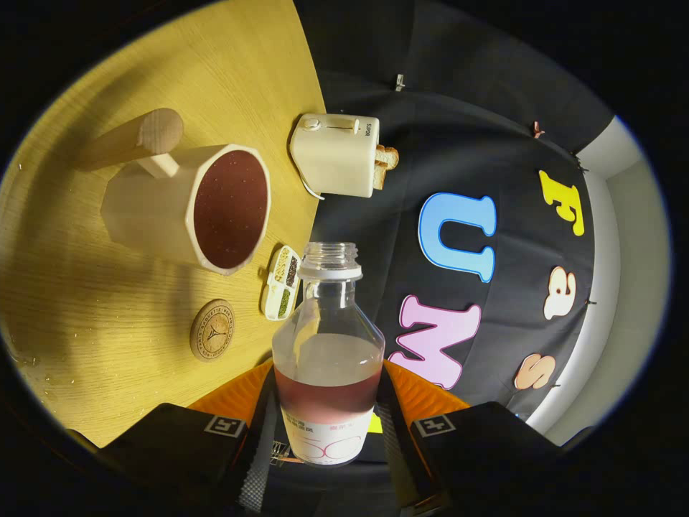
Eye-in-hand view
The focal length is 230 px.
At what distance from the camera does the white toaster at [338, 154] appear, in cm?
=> The distance from the camera to the white toaster at [338, 154] is 38.7 cm.
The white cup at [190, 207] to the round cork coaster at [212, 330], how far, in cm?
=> The round cork coaster at [212, 330] lies at a distance from the white cup at [190, 207] of about 22.2 cm.
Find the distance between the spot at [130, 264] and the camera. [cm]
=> From the lens, the spot at [130, 264] is about 13.4 cm away.
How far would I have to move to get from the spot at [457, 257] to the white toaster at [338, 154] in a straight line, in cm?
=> The straight-line distance between the spot at [457, 257] and the white toaster at [338, 154] is 56.3 cm.
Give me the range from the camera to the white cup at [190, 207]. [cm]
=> The white cup at [190, 207] is at a depth of 7.4 cm.
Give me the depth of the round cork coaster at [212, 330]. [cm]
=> The distance between the camera and the round cork coaster at [212, 330] comes out to 23.4 cm.
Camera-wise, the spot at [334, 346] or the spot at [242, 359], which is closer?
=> Of the spot at [334, 346] and the spot at [242, 359], the one in front from the camera's view is the spot at [334, 346].
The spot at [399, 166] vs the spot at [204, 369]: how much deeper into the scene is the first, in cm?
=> Taking the spot at [204, 369] as the reference, the spot at [399, 166] is farther away by 57.5 cm.
